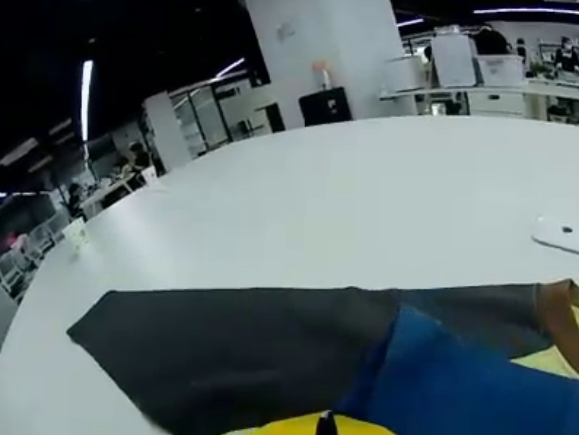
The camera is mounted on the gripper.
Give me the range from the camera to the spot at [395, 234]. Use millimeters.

260 millimeters or so.

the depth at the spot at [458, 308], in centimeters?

15.3 centimeters from the camera.

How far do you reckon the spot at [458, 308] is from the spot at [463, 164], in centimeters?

Somewhere around 30.0 centimeters.

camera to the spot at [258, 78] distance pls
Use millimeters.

Somewhere near 3152 millimeters.

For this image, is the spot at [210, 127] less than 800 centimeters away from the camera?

Yes.

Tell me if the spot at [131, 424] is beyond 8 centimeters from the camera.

Yes.

